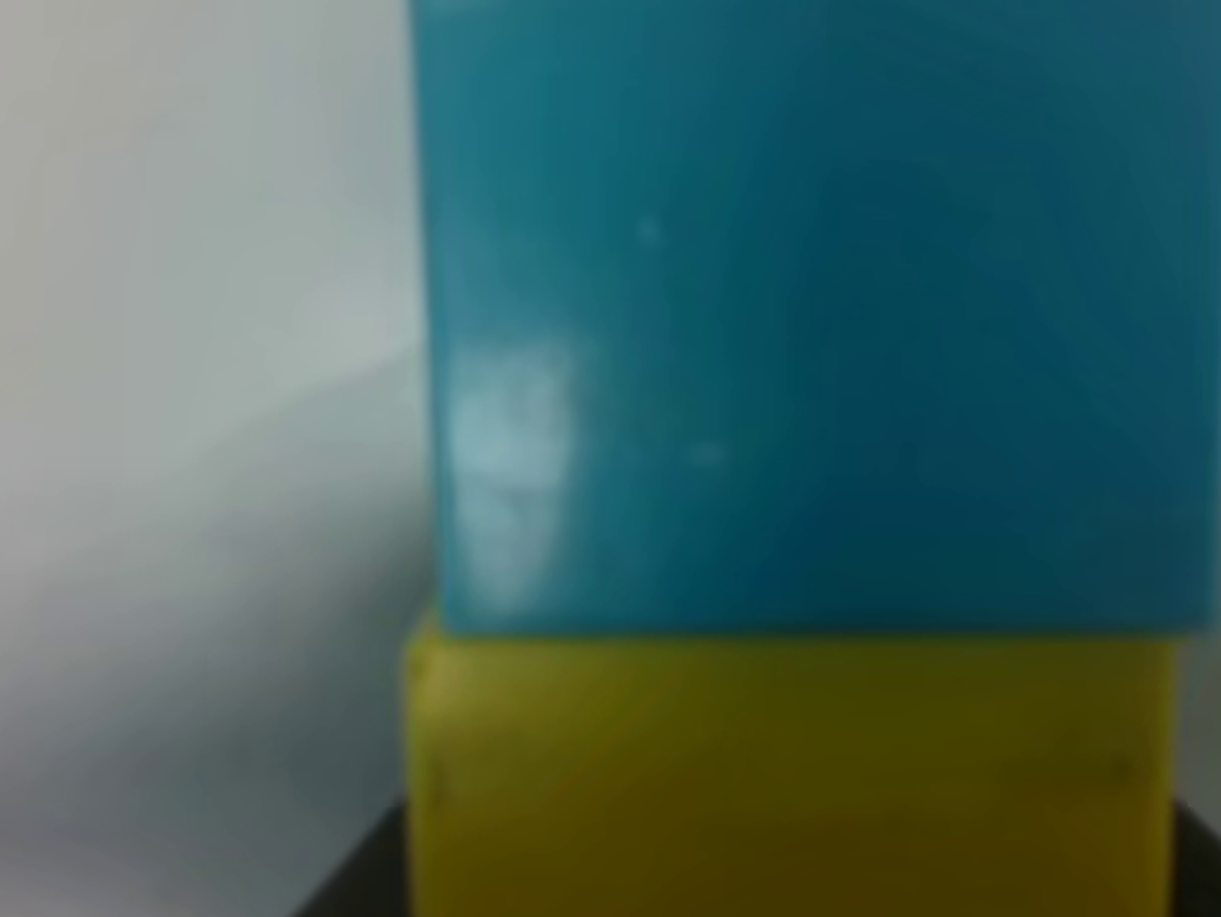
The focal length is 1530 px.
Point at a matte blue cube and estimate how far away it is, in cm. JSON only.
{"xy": [823, 210], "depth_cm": 8.2}
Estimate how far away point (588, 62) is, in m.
0.08
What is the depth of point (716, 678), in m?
0.09
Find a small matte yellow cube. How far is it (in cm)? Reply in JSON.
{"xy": [788, 846], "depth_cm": 9.0}
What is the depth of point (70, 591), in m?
0.12
